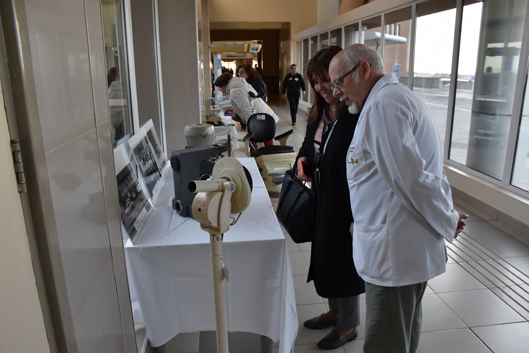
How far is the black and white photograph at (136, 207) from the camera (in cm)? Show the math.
Edges: (129, 162), (133, 242)
Actual size: about 36.6 cm
Size in pixels = sqrt((133 - 129)^2 + (242 - 162)^2) = 80 px
Focal length: about 400 px
Distance from the camera = focal length * actual size / size in pixels = 400 * 36.6 / 80 = 183.0 cm
